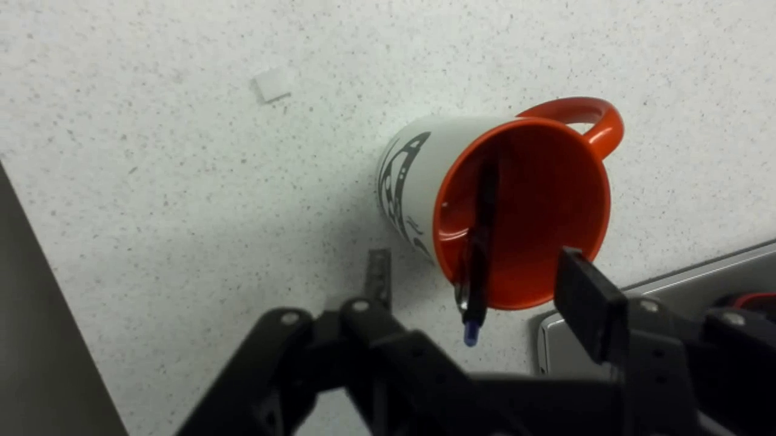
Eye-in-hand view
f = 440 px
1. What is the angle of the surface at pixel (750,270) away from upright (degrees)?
84
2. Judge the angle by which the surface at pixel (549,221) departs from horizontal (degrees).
86
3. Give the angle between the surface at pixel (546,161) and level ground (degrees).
88
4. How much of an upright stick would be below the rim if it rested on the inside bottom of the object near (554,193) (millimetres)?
91
